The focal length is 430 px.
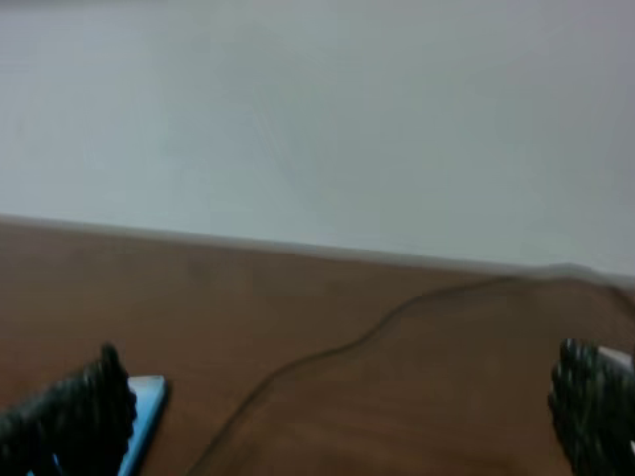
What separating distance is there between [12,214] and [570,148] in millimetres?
921

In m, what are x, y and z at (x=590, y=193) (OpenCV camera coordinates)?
(0.347, -0.056, 0.528)

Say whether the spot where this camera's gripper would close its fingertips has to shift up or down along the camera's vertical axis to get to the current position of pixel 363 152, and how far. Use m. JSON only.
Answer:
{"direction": "up", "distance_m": 0.151}

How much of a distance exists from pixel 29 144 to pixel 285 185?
44.7 centimetres

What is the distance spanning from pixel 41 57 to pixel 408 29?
0.543 m

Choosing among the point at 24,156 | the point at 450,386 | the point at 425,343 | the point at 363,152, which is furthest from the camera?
the point at 24,156

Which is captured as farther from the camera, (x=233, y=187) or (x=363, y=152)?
(x=233, y=187)

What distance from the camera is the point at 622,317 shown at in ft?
1.450

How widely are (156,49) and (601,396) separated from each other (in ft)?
2.166

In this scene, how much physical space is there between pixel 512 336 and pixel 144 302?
417 mm

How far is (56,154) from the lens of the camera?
0.719m

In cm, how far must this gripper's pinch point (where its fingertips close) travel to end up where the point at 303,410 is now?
28.3

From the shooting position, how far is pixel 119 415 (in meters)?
0.093

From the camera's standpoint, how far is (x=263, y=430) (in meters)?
0.338

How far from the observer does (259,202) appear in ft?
2.152

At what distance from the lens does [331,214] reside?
0.634 meters

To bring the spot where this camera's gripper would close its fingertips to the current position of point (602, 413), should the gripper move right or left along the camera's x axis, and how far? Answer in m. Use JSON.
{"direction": "right", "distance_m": 0.046}

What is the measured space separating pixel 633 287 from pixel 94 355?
60.6cm

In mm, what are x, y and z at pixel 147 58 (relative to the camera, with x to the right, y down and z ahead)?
(-239, -253, 609)

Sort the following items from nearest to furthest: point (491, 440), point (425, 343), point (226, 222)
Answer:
point (491, 440), point (425, 343), point (226, 222)

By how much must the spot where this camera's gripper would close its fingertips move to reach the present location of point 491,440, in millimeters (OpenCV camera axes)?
(127, 118, 221)

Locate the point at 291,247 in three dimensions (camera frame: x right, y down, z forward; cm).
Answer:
(-3.8, 1.5, 64.5)

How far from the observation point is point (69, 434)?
7.8 cm

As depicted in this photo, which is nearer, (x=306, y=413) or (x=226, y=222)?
(x=306, y=413)

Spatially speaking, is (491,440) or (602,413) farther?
(491,440)

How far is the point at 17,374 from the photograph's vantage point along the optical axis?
415 mm

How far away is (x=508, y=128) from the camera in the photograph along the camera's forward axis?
1.714 feet
